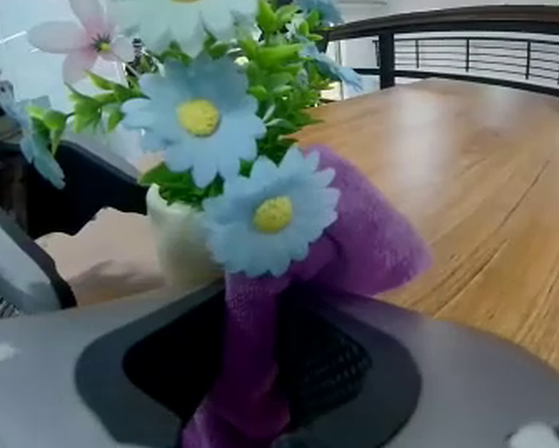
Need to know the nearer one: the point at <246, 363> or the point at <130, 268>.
the point at <246, 363>

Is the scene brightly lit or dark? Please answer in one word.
Bright

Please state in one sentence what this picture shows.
The picture shows artificial flowers in a pale pot beside a piece of purple fabric, with a wooden surface behind them and a grey and black device in the foreground.

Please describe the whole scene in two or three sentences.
Light blue artificial flowers with yellow centres and green leaves stand in a pale pot, with a pink flower at the upper left. A piece of purple fabric hangs down over the grey and black device in the foreground. A wooden surface extends behind them, and a dark railing is visible in the background.

